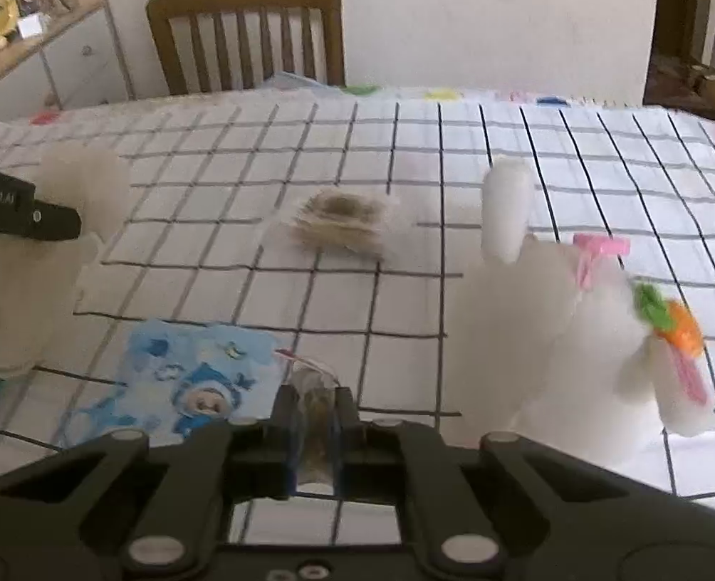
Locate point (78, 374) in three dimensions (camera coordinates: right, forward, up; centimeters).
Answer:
(-15.8, 27.0, -4.9)

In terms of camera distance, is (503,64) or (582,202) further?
(503,64)

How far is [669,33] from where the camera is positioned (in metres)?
2.29

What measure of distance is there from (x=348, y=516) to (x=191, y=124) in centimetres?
39.8

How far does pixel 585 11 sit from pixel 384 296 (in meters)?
1.06

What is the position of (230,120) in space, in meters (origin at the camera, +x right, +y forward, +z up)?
(-0.119, 0.474, 0.161)

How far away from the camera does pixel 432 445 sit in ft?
0.30

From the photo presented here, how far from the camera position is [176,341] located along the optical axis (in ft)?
0.88

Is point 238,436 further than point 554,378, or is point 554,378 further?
point 554,378

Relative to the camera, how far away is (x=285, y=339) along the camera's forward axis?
28.4cm

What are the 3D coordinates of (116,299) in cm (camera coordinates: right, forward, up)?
(-15.3, 31.3, -0.6)

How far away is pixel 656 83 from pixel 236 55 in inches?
83.34

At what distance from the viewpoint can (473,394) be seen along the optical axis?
0.21 metres

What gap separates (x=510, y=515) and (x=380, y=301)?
0.743 ft

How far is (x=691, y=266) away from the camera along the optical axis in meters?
0.30

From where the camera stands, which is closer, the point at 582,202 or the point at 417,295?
the point at 417,295

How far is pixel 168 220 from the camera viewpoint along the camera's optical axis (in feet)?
1.21

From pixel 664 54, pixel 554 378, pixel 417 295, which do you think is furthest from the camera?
pixel 664 54

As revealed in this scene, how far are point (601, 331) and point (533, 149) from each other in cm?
27.7

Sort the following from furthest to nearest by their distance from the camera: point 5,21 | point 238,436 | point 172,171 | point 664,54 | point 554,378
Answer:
point 664,54 → point 5,21 → point 172,171 → point 554,378 → point 238,436

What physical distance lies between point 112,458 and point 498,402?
0.15 m

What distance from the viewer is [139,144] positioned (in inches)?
18.03

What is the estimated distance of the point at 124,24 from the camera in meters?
1.06
